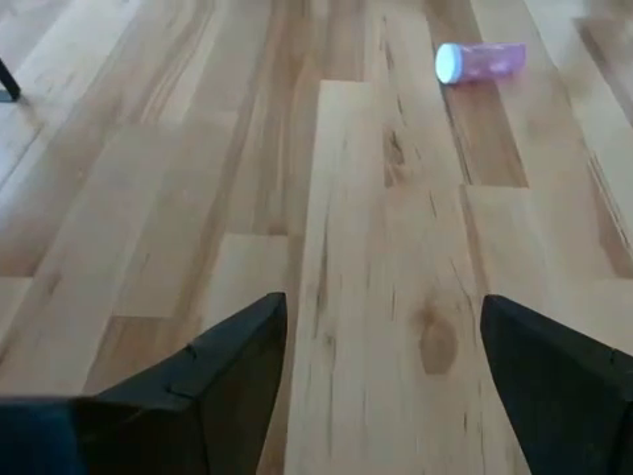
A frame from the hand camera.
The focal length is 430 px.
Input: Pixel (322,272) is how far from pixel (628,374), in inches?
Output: About 6.4 inches.
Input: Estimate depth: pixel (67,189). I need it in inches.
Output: 10.1 inches, roughly.
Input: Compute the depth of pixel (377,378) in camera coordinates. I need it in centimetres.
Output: Around 18.4 centimetres.
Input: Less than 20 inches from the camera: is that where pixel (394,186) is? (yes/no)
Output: Yes.
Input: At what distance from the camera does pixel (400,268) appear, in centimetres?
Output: Close to 21.7 centimetres.
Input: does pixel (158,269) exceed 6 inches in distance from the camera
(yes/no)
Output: Yes.
